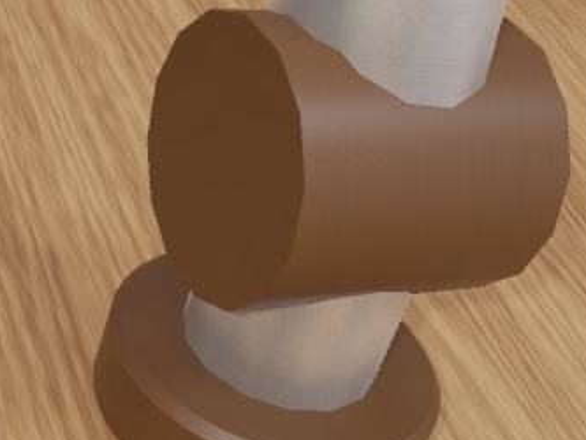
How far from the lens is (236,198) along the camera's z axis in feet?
1.56

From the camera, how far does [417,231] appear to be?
477mm

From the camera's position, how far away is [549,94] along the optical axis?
50.2 centimetres

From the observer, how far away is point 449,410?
612 mm

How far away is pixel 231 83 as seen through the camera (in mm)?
475

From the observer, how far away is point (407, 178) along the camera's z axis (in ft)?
1.53

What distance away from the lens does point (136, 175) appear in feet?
2.25

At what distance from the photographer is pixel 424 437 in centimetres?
54.1
